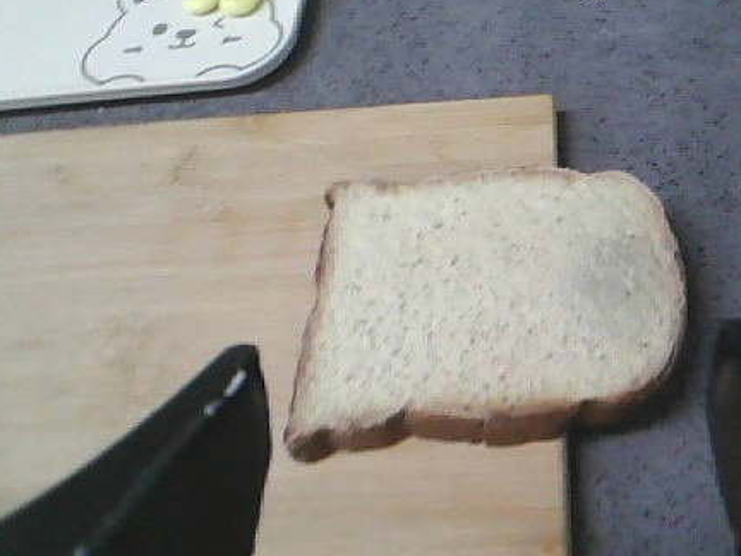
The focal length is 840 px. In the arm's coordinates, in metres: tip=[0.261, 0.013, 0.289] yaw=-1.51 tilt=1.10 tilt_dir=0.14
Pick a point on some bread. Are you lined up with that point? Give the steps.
Bread: pixel (496, 306)
Where the gripper would land if it went straight down: below the image
Error right in the image: about -0.023 m
Error up in the image: about 0.113 m
Image right, in the arm's axes = (cos(yaw), sin(yaw)) = (cos(-1.51), sin(-1.51)) = (0.061, -0.998)
Image up, in the arm's axes = (-sin(yaw), cos(yaw)) = (0.998, 0.061)
Move = error right * image right + error up * image up = -0.023 * (0.061, -0.998) + 0.113 * (0.998, 0.061) = (0.111, 0.030) m
New position = tip + move = (0.261, 0.013) + (0.111, 0.030) = (0.372, 0.043) m
Distance to move = sqrt(0.111^2 + 0.030^2) = 0.115 m
Lined up (within 0.02 m)? 0.115 >= 0.02, so no
